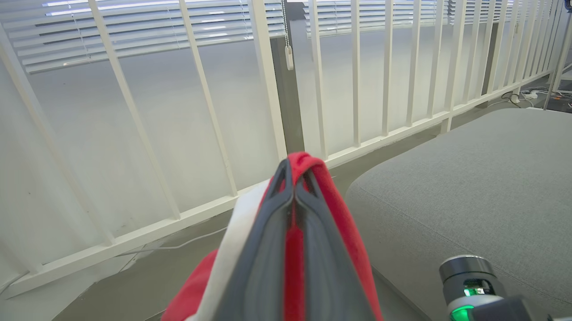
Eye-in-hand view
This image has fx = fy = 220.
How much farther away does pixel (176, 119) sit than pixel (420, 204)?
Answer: 31.8 cm.
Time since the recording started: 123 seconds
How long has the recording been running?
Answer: 123 seconds
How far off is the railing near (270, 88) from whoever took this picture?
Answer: 71.5 cm.
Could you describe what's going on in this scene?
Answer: A gripper with dark grey fingers is holding a piece of red and white fabric above the floor. Behind it is a white railing with blinds beyond it, and a grey upholstered piece of furniture sits on the right. Part of a device with a green light shows in the lower right corner.
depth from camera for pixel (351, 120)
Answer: 118.9 cm.
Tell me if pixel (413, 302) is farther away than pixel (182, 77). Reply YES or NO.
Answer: NO.
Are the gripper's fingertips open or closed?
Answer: Closed
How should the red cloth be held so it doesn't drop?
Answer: Pinch it firmly between the fingertips.
